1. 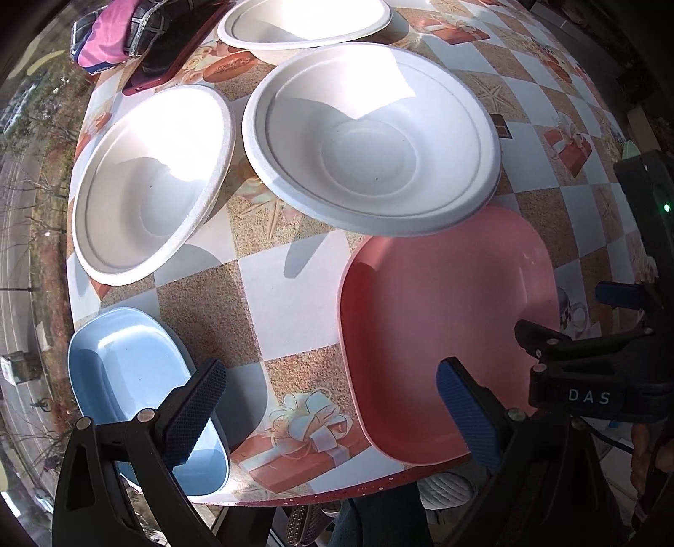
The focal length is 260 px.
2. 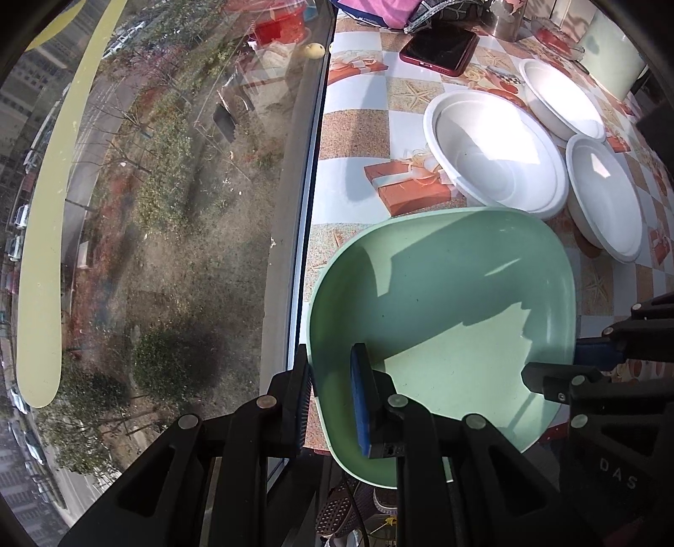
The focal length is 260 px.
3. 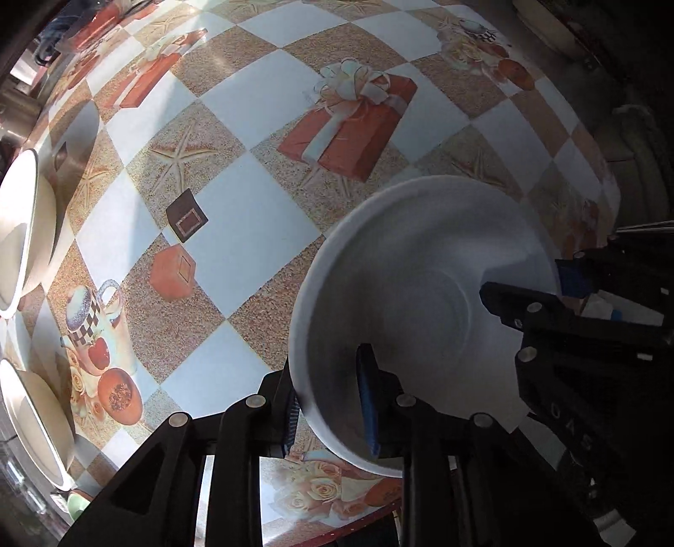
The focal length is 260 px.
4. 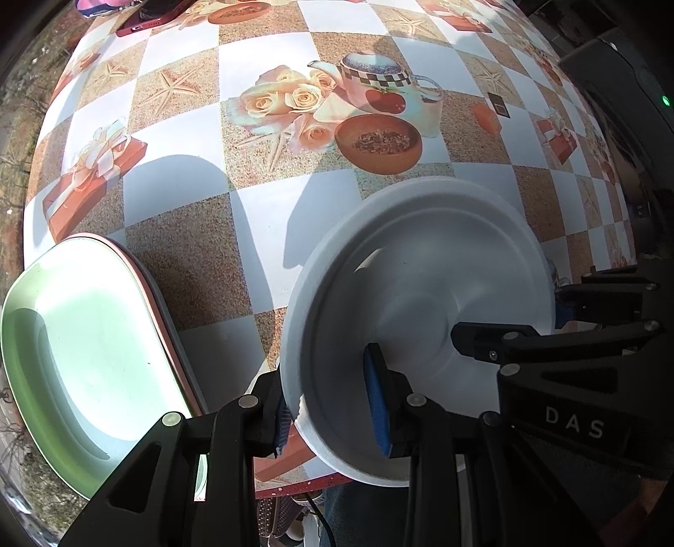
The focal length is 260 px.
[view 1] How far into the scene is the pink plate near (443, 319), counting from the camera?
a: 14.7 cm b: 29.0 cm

a

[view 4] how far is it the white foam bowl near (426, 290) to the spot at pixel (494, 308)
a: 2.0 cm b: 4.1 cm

b

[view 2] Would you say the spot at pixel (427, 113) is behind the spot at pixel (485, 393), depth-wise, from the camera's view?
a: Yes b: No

a

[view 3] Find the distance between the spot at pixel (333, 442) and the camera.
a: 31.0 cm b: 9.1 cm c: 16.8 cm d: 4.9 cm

b

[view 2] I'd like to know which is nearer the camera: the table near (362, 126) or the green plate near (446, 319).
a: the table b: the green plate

b

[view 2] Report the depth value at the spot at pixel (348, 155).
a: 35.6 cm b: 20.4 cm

b

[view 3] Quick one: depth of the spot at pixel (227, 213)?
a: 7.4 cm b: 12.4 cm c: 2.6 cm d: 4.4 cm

b

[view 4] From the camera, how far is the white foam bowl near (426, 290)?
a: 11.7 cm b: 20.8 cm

a

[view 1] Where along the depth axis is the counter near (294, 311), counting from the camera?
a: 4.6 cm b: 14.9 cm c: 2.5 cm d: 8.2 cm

b

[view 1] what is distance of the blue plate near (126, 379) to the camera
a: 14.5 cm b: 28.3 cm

a

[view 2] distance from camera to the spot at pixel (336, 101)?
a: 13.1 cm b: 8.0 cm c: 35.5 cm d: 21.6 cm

d

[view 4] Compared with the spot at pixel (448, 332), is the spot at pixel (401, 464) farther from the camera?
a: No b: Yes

a

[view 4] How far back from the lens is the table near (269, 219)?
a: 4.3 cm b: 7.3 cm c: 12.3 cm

c

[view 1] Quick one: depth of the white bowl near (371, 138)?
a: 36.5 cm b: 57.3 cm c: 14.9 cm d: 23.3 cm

c

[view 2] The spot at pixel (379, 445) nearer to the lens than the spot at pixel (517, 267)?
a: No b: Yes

b

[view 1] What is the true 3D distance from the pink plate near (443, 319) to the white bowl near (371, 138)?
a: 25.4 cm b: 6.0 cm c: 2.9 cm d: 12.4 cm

d

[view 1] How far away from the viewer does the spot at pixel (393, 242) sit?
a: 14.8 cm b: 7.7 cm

a

